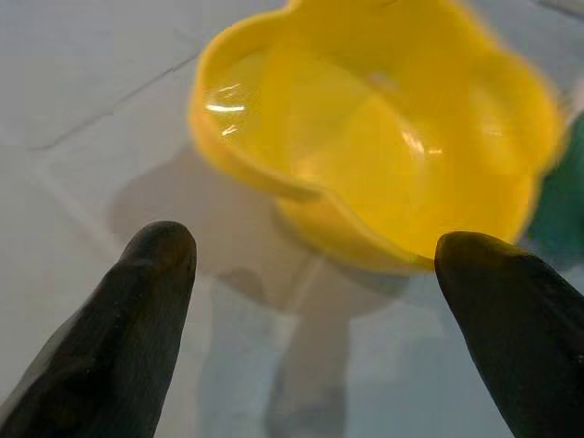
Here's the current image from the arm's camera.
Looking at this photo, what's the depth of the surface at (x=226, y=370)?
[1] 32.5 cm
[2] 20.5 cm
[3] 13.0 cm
3
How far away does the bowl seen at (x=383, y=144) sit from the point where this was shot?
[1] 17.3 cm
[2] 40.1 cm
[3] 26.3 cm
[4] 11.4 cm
1
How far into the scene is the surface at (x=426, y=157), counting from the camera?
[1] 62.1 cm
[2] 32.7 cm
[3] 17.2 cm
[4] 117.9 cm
3
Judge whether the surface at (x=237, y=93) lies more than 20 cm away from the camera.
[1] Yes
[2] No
2
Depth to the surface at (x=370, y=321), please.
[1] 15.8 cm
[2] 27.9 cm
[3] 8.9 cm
1
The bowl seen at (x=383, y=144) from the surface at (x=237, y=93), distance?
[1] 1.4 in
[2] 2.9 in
2
